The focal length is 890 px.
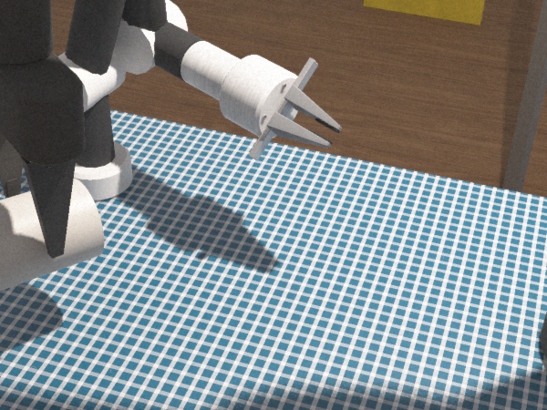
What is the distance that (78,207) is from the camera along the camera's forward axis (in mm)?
755

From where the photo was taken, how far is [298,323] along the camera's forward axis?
828 millimetres

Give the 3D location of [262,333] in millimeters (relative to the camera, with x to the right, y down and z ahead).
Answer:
(-10, 118, 818)

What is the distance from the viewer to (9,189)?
0.780m

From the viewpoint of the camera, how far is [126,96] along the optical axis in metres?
2.557

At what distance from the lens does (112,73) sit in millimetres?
913

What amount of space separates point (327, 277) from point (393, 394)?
6.23 inches

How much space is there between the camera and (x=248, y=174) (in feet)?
3.339

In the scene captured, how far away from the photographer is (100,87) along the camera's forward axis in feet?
2.955

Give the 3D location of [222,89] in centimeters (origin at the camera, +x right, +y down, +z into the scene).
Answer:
(-4.7, -10.7, 83.2)

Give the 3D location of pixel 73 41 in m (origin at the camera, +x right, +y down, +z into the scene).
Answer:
(-0.193, -0.158, 0.870)

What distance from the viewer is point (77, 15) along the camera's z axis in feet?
2.787

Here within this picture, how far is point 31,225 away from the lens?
73.3 cm
